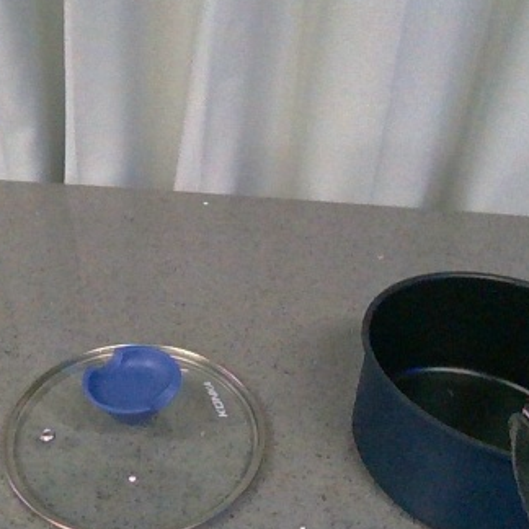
With respect to the gripper tips, the lateral displacement of the lid near [133, 443] is 1.6 inches left.
Relative to the gripper, the pot near [464, 348] is on the right.
